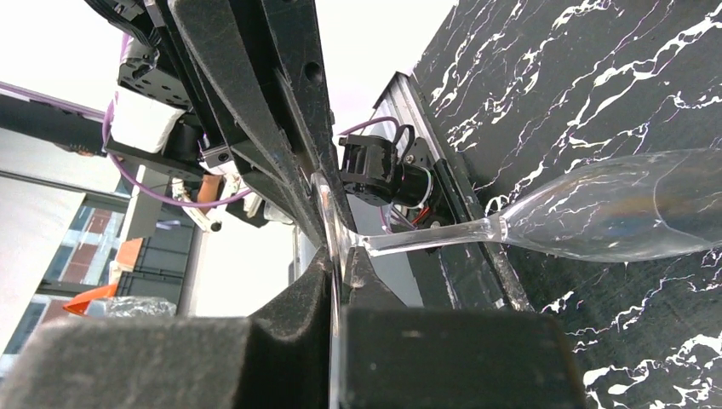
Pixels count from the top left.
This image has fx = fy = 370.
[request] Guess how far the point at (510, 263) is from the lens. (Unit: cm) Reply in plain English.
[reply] The camera is separated from the point at (510, 263) by 40.1 centimeters.
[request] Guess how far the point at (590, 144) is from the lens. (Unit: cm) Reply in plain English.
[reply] The camera is separated from the point at (590, 144) by 35.1 centimeters.
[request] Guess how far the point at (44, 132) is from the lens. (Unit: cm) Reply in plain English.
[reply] The camera is separated from the point at (44, 132) by 76.3 centimeters.
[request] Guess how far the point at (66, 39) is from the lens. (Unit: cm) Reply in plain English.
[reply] The camera is separated from the point at (66, 39) by 61.5 centimeters.
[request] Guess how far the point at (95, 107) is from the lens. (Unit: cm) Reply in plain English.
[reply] The camera is separated from the point at (95, 107) by 70.4 centimeters.
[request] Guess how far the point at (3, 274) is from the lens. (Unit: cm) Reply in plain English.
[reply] The camera is separated from the point at (3, 274) by 225.2 centimeters.
